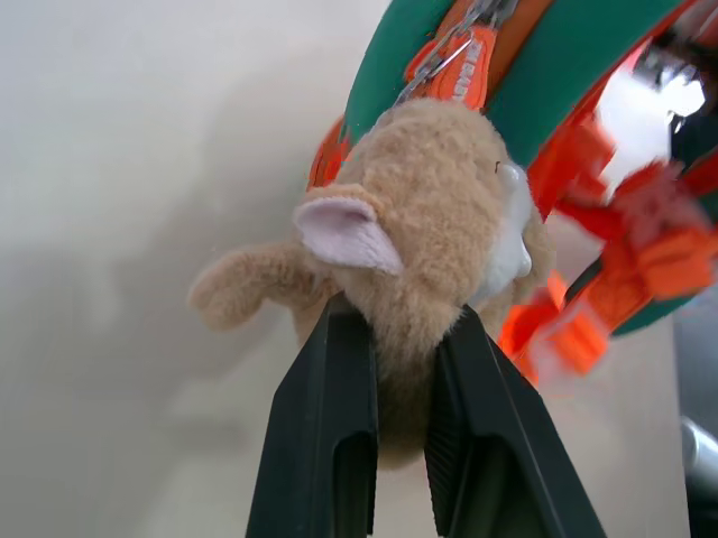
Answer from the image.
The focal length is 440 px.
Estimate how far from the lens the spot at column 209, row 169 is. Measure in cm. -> 27.9 cm
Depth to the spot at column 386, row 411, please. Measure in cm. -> 7.2 cm
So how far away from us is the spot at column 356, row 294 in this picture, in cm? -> 7.4 cm
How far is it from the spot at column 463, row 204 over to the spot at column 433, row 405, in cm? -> 3.5 cm
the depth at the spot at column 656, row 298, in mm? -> 191 mm
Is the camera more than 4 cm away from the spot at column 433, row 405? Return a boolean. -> True
